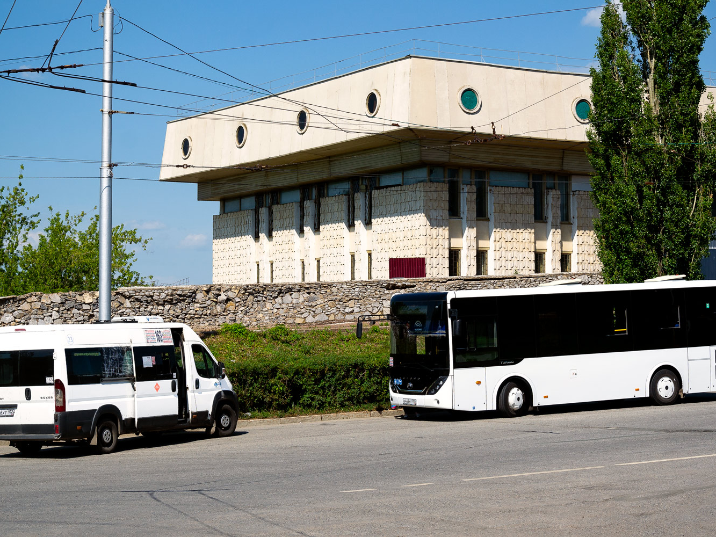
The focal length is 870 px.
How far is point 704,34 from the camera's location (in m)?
31.5

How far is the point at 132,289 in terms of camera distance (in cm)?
2941

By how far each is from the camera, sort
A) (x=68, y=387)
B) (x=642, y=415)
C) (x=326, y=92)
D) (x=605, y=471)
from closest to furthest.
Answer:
(x=605, y=471), (x=68, y=387), (x=642, y=415), (x=326, y=92)

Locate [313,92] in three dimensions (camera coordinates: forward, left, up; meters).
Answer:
(44.32, 2.29, 9.04)

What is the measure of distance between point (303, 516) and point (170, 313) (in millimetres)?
22509

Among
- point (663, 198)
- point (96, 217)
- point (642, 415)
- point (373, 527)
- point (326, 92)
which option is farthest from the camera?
point (96, 217)

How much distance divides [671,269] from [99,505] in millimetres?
26194

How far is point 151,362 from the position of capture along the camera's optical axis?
15.7 metres

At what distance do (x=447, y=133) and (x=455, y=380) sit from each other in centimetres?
2253

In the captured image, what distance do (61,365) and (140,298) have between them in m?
15.6

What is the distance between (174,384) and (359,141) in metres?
26.8

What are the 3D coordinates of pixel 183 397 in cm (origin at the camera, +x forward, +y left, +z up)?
(1629, 329, -243)

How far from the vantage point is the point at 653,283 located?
848 inches

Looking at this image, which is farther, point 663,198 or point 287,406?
point 663,198

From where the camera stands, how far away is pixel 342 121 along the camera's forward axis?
1647 inches

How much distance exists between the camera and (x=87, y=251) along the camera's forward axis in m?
52.9

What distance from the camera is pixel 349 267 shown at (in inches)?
1800

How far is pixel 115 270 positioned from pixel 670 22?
4045 cm

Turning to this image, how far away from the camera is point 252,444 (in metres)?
15.6

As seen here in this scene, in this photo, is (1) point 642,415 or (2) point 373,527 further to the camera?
(1) point 642,415

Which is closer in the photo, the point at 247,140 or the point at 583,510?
the point at 583,510

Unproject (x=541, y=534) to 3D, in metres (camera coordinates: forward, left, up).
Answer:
(7.86, -1.66, -2.41)

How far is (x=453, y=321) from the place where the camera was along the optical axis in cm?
1882
